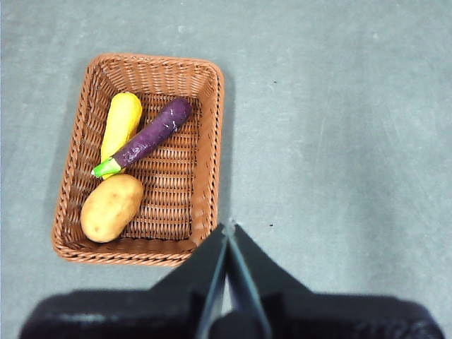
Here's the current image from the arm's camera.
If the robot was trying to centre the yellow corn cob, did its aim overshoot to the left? No.
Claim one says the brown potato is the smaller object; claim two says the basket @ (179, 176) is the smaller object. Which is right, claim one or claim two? Claim one.
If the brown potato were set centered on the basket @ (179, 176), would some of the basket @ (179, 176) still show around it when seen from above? Yes.
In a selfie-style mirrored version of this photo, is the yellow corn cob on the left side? No.
